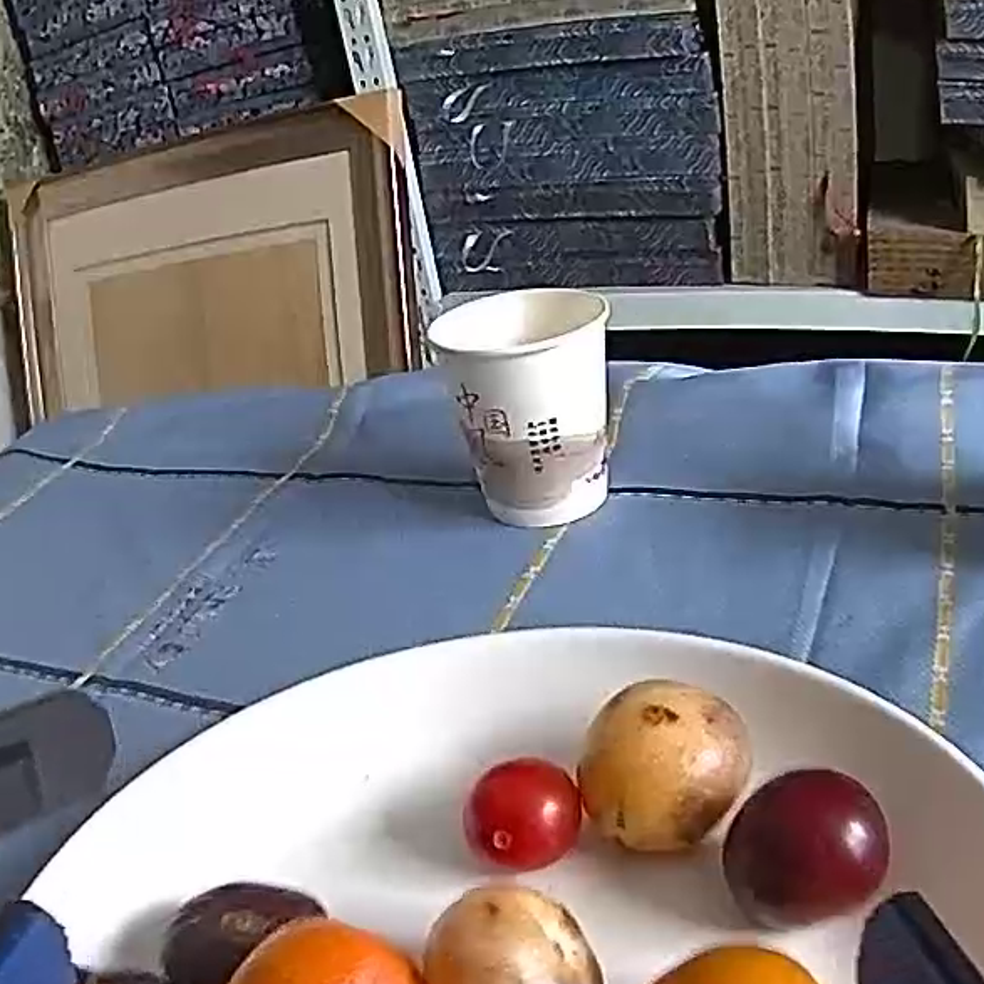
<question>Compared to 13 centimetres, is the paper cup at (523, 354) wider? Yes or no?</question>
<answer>No.</answer>
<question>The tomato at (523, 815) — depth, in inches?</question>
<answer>Approximately 10.0 inches.</answer>
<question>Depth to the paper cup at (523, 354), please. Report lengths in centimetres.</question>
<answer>37.6 centimetres, roughly.</answer>
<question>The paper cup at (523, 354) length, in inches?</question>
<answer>Maybe 4.0 inches.</answer>
